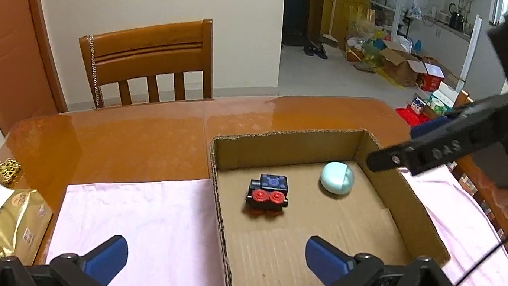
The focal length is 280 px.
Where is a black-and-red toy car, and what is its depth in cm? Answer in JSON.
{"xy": [266, 195], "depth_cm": 33.7}
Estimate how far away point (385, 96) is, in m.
2.318
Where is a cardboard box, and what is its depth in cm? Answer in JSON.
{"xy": [382, 218], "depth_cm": 33.6}
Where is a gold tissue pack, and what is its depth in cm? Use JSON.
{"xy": [10, 218], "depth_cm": 28.6}
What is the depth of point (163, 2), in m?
1.642
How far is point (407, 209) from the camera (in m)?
0.301
